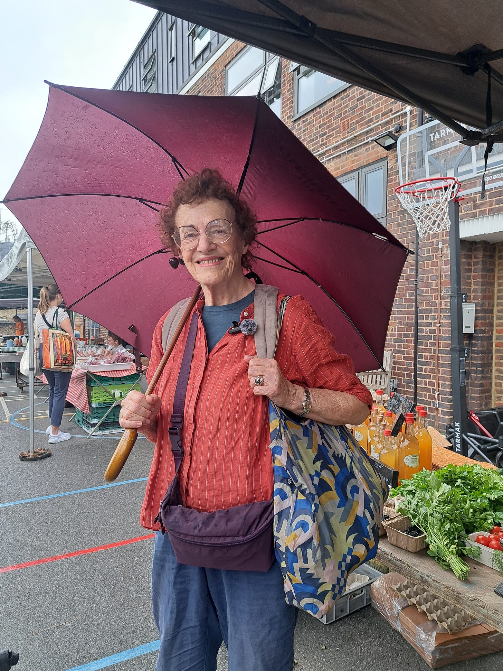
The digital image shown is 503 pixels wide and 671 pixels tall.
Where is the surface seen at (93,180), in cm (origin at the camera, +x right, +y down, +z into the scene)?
(-65, -64, 179)

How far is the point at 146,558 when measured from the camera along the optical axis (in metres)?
3.48

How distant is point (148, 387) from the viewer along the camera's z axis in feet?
5.03

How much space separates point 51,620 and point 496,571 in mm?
2617

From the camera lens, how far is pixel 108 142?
1.65 metres

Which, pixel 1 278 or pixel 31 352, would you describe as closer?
pixel 31 352

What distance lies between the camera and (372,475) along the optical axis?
147 centimetres

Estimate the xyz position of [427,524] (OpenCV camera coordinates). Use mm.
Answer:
(775, 835, 1921)

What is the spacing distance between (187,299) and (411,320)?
5.48 meters

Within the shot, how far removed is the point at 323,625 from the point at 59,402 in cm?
518

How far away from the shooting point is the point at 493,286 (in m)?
5.93

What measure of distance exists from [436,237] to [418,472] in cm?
450

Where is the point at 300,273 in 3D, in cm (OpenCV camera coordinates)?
(22, -28, 198)

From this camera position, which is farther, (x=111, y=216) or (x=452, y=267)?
(x=452, y=267)

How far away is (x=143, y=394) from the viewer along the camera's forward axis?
147 centimetres

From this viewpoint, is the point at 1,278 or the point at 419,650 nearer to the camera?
the point at 419,650

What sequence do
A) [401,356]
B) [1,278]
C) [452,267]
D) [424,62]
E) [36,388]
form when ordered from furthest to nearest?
[36,388] > [1,278] > [401,356] > [452,267] > [424,62]

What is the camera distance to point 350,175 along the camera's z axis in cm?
763

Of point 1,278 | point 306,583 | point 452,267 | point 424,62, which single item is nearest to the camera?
point 306,583

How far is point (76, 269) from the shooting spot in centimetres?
209

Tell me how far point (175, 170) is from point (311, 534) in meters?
1.39

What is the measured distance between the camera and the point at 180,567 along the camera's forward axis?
1.46 m

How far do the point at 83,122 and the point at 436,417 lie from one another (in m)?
5.91
